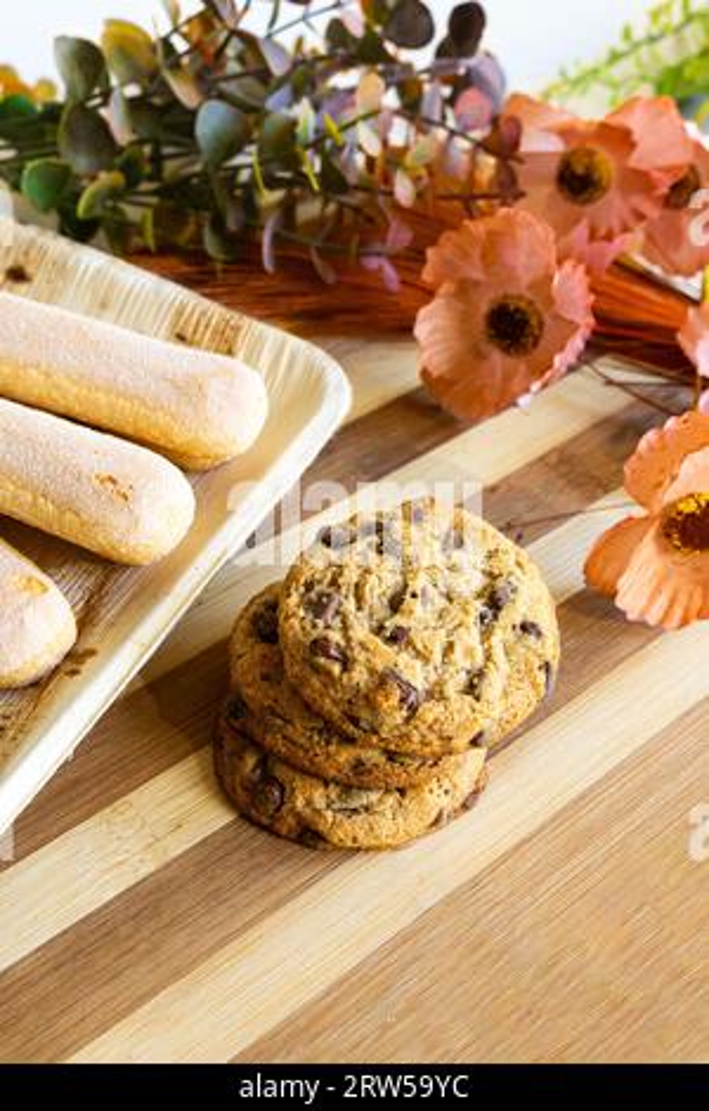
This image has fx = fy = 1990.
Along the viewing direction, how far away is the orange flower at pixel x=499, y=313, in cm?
55.7 cm

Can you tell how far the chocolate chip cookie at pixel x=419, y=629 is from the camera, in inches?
17.7 in

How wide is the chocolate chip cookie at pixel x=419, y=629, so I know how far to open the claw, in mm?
64 mm

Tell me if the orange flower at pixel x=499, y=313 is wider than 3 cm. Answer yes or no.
Yes

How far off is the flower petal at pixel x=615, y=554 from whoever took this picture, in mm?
509 mm

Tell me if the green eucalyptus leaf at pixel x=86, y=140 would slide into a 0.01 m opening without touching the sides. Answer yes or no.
No

